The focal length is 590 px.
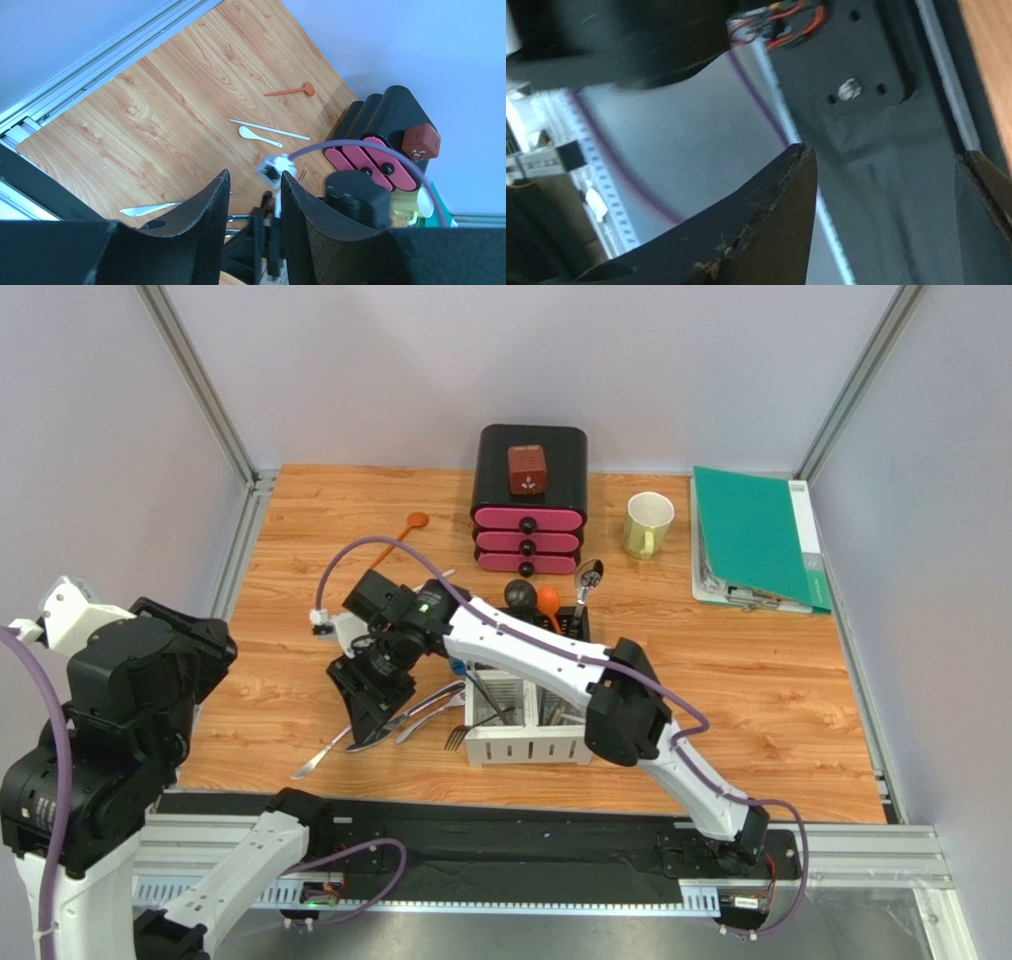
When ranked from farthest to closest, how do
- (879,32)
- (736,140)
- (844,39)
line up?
(736,140) → (844,39) → (879,32)

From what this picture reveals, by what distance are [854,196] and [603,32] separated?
0.199 meters

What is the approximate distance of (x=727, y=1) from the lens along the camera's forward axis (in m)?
0.263

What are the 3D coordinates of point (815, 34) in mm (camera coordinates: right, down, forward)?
(32, -60, 326)

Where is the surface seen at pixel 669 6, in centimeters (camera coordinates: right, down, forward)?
(-3.2, -4.9, 22.1)

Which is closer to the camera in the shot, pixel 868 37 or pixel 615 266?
pixel 615 266

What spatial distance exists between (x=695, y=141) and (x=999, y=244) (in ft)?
1.408

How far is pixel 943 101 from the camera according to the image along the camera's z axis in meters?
0.288

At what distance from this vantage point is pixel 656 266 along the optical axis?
7.9cm

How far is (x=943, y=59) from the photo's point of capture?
0.280 meters

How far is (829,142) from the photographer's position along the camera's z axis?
0.362 metres

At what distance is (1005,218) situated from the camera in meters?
0.089

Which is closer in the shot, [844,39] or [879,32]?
[879,32]

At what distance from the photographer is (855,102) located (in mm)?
322

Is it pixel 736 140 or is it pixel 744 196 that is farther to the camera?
pixel 736 140

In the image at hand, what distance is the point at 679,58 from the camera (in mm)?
228

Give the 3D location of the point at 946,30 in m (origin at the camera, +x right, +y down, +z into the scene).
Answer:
(0.090, -0.054, 0.272)

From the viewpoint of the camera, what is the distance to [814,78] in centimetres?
34.4

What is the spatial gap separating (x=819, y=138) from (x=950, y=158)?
0.309 feet

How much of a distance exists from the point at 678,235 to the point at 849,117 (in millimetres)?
255

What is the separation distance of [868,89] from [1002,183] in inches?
8.18

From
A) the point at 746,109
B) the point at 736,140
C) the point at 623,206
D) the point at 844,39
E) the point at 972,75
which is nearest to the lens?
the point at 972,75

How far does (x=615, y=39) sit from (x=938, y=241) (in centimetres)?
20.8
